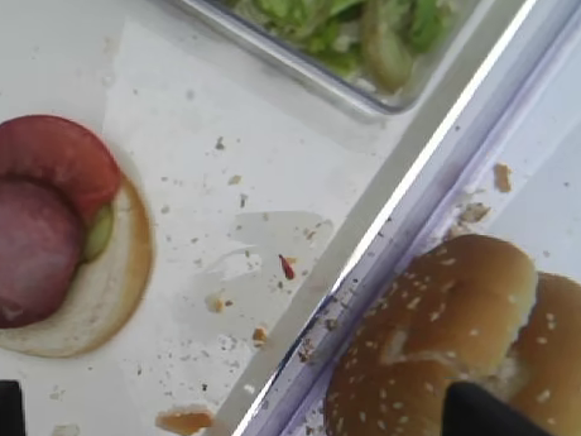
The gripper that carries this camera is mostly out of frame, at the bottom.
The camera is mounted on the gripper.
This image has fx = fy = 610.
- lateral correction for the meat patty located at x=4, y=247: 85 millimetres to the left.
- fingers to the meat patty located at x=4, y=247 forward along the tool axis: 117 millimetres.
